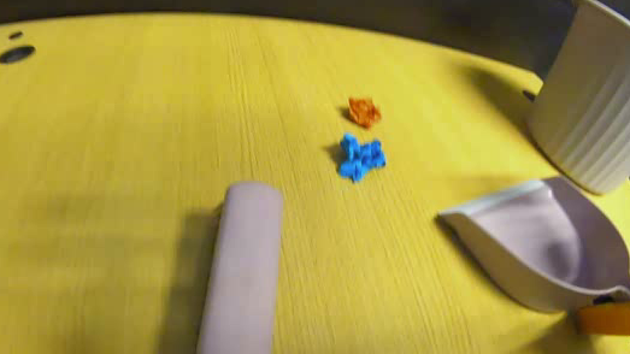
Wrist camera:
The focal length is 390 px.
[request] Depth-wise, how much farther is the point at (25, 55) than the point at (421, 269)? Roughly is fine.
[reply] The point at (25, 55) sits 8 cm further back.
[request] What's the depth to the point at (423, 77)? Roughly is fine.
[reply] Roughly 52 cm.
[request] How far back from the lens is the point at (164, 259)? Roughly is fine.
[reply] Somewhere near 22 cm.
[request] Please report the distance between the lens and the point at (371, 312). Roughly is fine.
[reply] It's roughly 24 cm from the lens.
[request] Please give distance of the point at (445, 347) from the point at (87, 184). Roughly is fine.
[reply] My estimate is 29 cm.
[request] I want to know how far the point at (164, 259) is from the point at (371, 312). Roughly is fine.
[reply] It comes to 14 cm.
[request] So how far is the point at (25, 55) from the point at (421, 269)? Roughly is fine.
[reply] About 50 cm apart.
